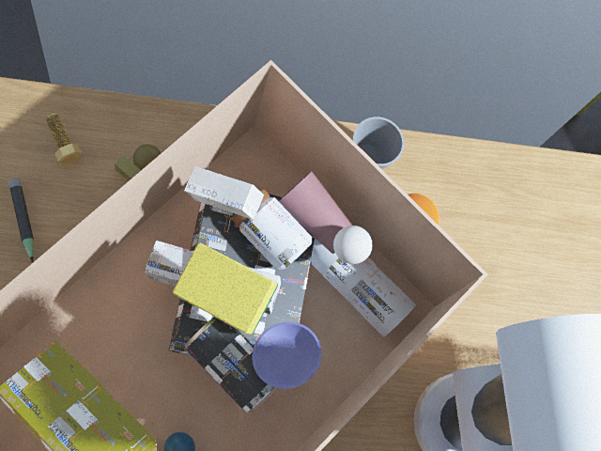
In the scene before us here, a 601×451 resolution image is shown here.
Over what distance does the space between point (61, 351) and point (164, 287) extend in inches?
9.59

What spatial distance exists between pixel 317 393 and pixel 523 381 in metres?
0.555

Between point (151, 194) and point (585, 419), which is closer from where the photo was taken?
point (585, 419)

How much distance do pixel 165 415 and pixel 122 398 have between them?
0.065m

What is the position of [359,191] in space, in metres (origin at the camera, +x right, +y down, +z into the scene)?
(0.083, -0.048, 1.327)

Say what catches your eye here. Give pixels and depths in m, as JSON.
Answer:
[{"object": "bottle", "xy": [364, 288], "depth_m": 1.345}]

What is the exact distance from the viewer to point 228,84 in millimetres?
1963

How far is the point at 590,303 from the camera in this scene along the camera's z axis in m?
1.463

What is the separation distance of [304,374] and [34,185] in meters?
0.504

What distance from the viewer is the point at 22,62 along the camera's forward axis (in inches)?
89.01

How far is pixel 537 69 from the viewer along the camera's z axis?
1798mm

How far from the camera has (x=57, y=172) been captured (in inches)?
54.80

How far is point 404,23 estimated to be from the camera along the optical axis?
1.668 m

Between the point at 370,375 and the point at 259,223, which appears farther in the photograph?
the point at 370,375

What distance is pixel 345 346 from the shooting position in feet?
4.537

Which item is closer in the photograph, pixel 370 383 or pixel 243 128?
pixel 370 383

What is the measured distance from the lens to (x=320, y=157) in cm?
134.6

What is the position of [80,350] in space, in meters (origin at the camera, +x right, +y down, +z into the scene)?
(-0.309, 0.176, 1.324)
